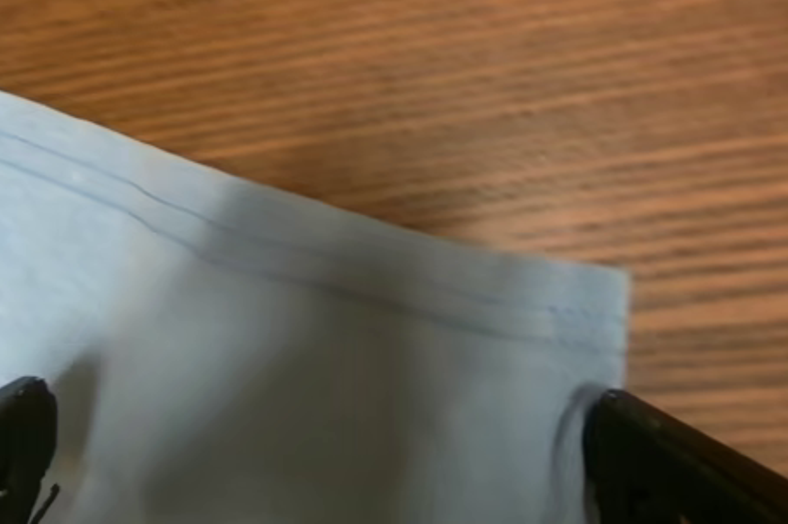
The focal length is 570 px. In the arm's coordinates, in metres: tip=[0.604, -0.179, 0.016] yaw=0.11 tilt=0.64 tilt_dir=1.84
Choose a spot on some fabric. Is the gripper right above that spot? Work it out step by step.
Fabric: pixel (316, 366)
Spot straight below the gripper: (330, 397)
Error right in the image ≈ -0.003 m
Error up in the image ≈ 0.005 m
Image right, in the arm's axes = (cos(yaw), sin(yaw)) = (cos(0.11), sin(0.11)) = (0.994, 0.110)
Image up, in the arm's axes = (-sin(yaw), cos(yaw)) = (-0.110, 0.994)
Move = error right · image right + error up · image up = -0.003 · (0.994, 0.110) + 0.005 · (-0.110, 0.994) = (-0.004, 0.005) m
Target = tip + move = (0.604, -0.179) + (-0.004, 0.005) = (0.600, -0.174) m
Length of the move = √((-0.004)² + 0.005²) = 0.006 m
Lined up (within 0.02 m)? 0.006 < 0.02, so yes
